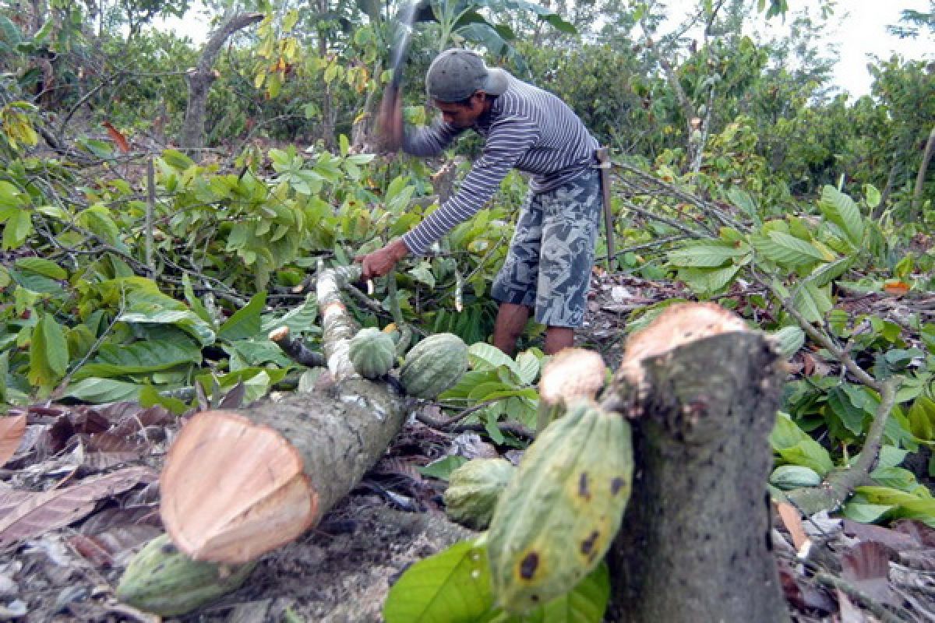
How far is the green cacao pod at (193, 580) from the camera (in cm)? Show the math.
Opposite edges: (115, 593), (254, 565)
Real span ≈ 17.9 cm
Span in the image = √((254 − 115)² + (593 − 565)²) = 142 px
Focal length ≈ 710 px
Distance = focal length × real span / span in the image = 710 × 17.9 / 142 = 89.5 cm
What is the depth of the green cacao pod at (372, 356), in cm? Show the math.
Opposite edges: (372, 327), (372, 379)
Real span ≈ 10.4 cm
Span in the image = 379 − 327 = 52 px
Distance = focal length × real span / span in the image = 710 × 10.4 / 52 = 142.0 cm
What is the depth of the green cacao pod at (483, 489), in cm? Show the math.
Opposite edges: (498, 457), (465, 526)
Real span ≈ 11.0 cm
Span in the image = √((498 − 465)² + (526 − 457)²) = 76 px
Distance = focal length × real span / span in the image = 710 × 11.0 / 76 = 102.8 cm
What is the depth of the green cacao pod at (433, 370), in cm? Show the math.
Opposite edges: (400, 367), (467, 367)
Real span ≈ 13.9 cm
Span in the image = 467 − 400 = 67 px
Distance = focal length × real span / span in the image = 710 × 13.9 / 67 = 147.3 cm
